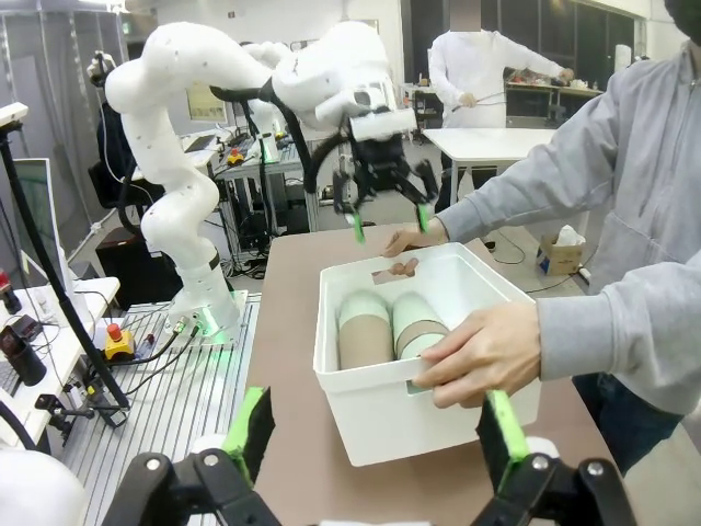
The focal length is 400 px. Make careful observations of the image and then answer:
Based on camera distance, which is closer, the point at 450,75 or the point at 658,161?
the point at 658,161

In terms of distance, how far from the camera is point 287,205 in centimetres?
285.5

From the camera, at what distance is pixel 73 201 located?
3.17 metres

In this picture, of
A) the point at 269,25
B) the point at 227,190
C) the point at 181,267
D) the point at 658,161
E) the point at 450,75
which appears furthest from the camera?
the point at 269,25

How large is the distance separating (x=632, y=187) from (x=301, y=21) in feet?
15.52

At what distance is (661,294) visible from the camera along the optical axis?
0.885ft

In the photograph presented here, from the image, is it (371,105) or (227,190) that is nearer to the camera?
(371,105)

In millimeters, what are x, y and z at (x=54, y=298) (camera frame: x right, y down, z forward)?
(-928, 76, 1064)

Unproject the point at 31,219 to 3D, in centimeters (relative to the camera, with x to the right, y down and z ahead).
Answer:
(-49.4, -8.9, 49.9)

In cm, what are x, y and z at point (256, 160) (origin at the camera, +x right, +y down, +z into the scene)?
(-50.4, -69.0, 230.7)

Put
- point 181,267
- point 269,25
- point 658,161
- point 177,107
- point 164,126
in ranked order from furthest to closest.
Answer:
point 269,25 → point 177,107 → point 181,267 → point 164,126 → point 658,161

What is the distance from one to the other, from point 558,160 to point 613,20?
585.0cm

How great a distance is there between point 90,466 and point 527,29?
5.69m

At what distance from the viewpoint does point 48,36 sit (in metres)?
2.50

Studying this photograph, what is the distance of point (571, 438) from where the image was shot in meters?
0.48

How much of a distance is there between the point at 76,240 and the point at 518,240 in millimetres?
3734

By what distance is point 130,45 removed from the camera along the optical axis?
12.830 feet

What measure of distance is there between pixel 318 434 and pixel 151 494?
1.872ft

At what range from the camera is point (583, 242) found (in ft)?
6.24

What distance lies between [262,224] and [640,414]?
2602 millimetres

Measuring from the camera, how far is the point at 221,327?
1071 mm

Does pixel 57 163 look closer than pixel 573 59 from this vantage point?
Yes

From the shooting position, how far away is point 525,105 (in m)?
4.56
